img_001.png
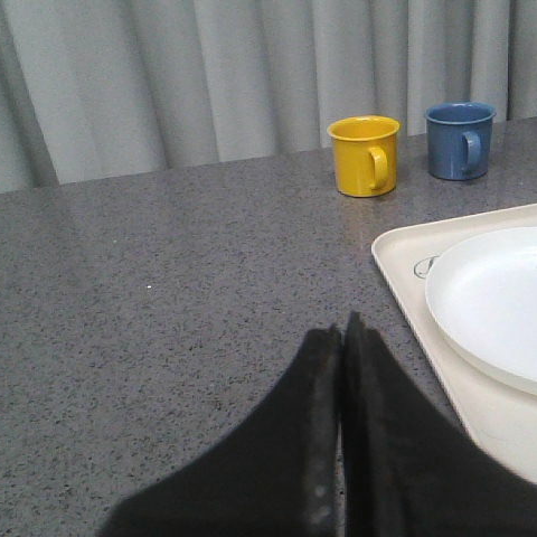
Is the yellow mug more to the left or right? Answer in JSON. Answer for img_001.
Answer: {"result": "right"}
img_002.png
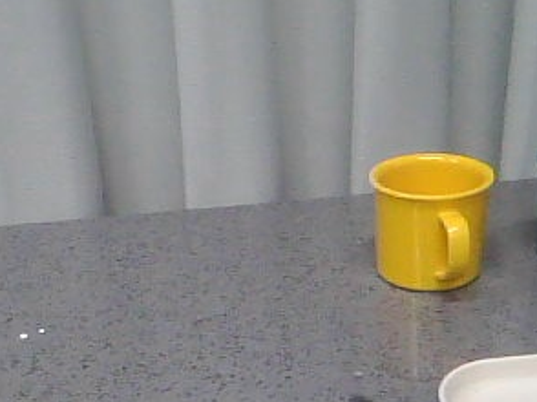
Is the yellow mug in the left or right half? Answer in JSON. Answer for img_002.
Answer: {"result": "right"}
